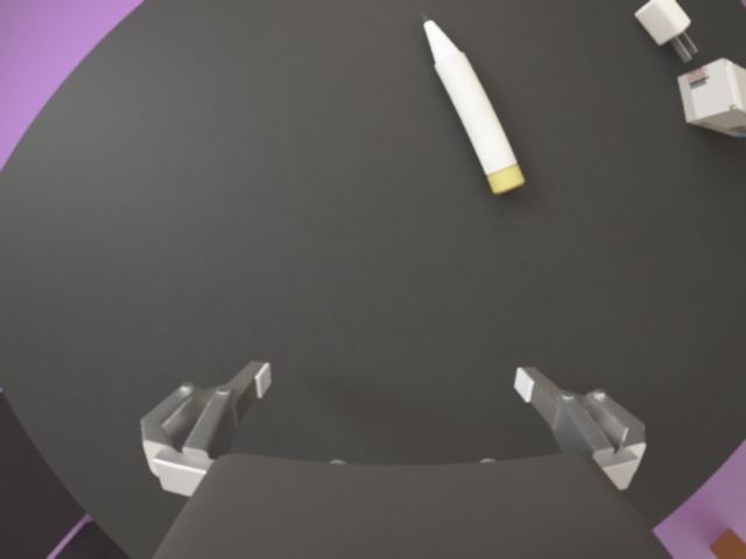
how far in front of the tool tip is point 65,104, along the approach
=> 0.023 meters
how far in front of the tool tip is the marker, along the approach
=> 0.008 meters
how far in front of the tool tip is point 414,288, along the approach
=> 0.020 meters
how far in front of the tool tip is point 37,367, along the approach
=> 0.018 meters
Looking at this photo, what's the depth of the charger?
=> 0.117 meters
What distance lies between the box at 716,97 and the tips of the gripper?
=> 0.236 meters
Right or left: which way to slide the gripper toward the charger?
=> Right
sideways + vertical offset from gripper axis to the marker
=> 0.033 meters to the right, 0.114 meters up
